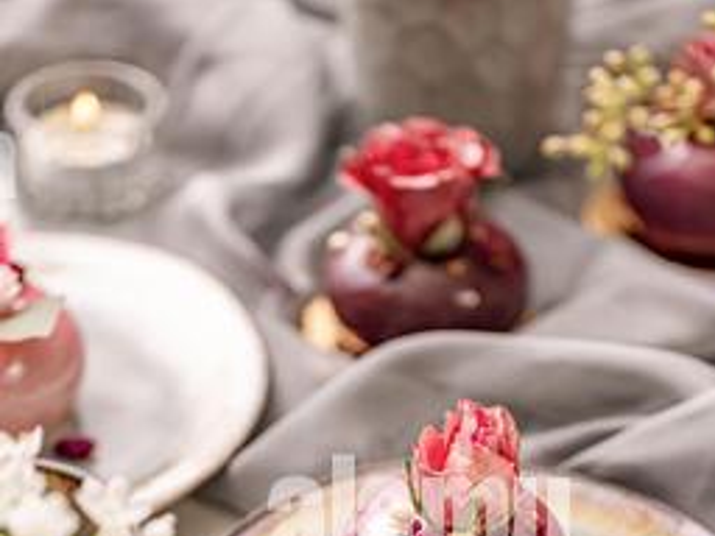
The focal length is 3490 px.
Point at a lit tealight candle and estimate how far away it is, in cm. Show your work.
Location: (87, 132)
Endpoints: (32, 135), (141, 129)
Size in the image = √((141 − 32)² + (135 − 129)²) = 109 px
Actual size ≈ 4.1 cm
Distance from the camera = focal length × actual size ÷ size in the image = 3490 × 4.1 ÷ 109 = 131.3 cm
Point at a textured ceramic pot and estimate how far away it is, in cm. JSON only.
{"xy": [462, 34], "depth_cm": 128.6}
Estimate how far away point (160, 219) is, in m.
1.31
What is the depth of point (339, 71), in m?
1.37
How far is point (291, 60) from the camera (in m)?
1.35
